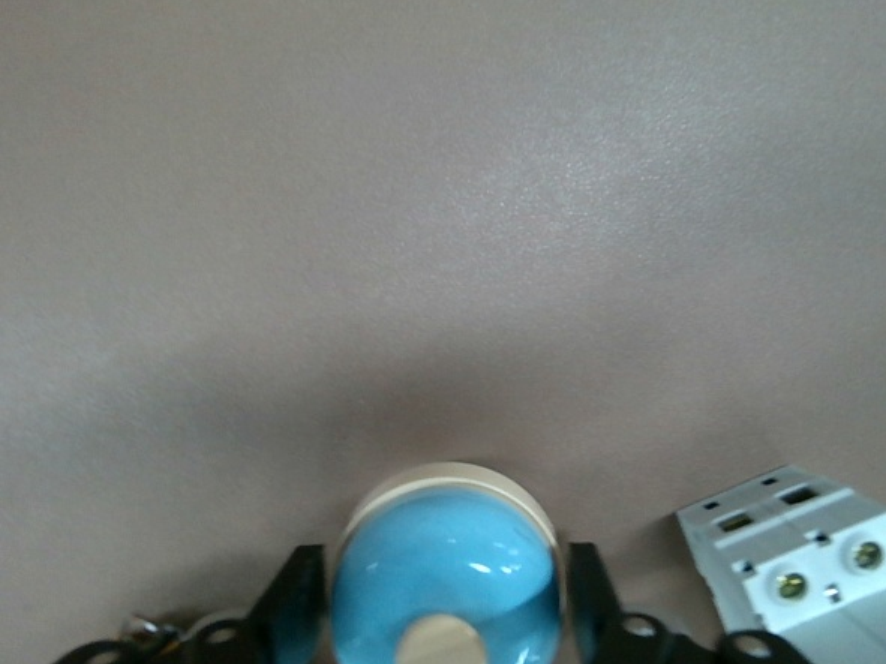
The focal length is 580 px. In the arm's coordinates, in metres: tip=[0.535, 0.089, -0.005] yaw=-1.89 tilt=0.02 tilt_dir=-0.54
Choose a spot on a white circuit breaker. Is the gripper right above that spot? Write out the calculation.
White circuit breaker: at (801, 556)
Where the gripper would land: (444, 567)
Error right in the image: about 0.080 m
Error up in the image: about 0.018 m
Image right, in the arm's axes = (cos(yaw), sin(yaw)) = (cos(-1.89), sin(-1.89)) = (-0.314, -0.949)
Image up, in the arm's axes = (-sin(yaw), cos(yaw)) = (0.949, -0.314)
Move = error right * image right + error up * image up = 0.080 * (-0.314, -0.949) + 0.018 * (0.949, -0.314) = (-0.008, -0.082) m
Goal = tip + move = (0.535, 0.089) + (-0.008, -0.082) = (0.527, 0.007) m
Distance to move = sqrt((-0.008)^2 + (-0.082)^2) = 0.082 m
Lined up (within 0.02 m)? 0.082 >= 0.02, so no
